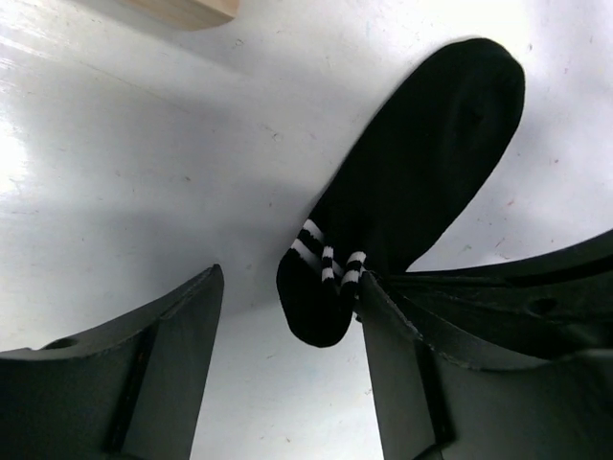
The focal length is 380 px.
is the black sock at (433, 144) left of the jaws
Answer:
nope
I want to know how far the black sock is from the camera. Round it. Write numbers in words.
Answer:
seventeen centimetres
